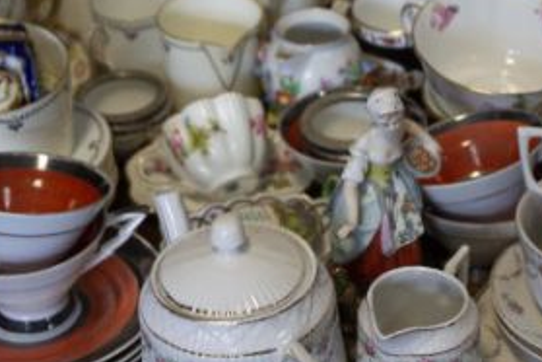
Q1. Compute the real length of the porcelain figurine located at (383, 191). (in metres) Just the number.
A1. 0.13

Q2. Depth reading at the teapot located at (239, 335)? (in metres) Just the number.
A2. 1.20

